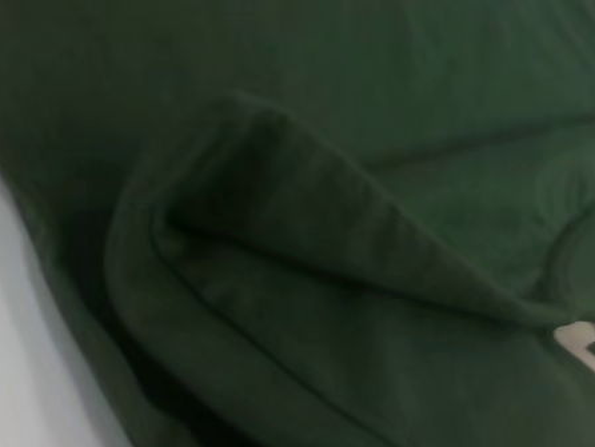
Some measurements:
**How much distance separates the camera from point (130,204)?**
Roughly 0.266 m.

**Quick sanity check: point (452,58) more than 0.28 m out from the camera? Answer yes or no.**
Yes.

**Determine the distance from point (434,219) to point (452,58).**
Roughly 0.111 m.

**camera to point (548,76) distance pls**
Roughly 0.454 m.

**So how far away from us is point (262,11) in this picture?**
Roughly 0.356 m.

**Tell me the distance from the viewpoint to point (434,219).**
Roughly 0.345 m.

